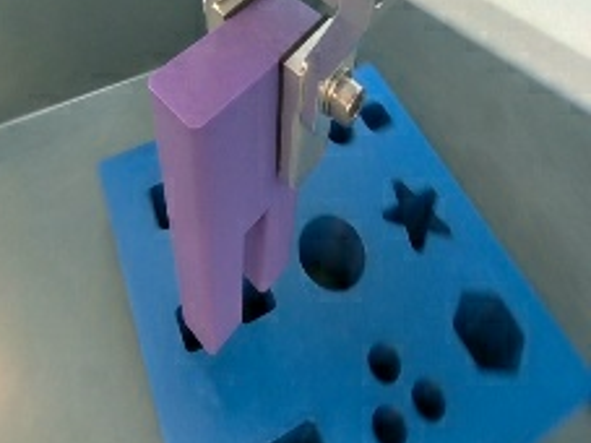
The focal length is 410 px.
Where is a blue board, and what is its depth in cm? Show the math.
Position in the image: (402, 353)
Opposite edges: (152, 390), (510, 264)
Size in pixels = sqrt((510 - 152)^2 + (390 - 264)^2) = 380 px
Real size: about 22.8 cm
Depth = focal length * real size / size in pixels = 410 * 22.8 / 380 = 24.6 cm
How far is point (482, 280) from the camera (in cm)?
25.4
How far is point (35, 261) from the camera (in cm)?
29.7
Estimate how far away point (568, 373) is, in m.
0.23
